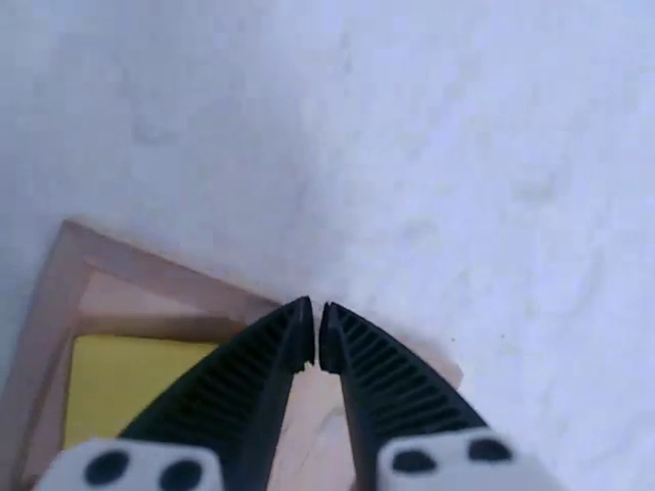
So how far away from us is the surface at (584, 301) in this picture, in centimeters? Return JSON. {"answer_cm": 14.2}
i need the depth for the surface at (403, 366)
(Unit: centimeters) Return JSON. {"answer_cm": 9.9}
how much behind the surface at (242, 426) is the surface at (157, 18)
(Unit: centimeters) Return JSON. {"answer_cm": 3.9}
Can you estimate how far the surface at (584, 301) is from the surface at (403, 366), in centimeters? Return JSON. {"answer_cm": 7.6}
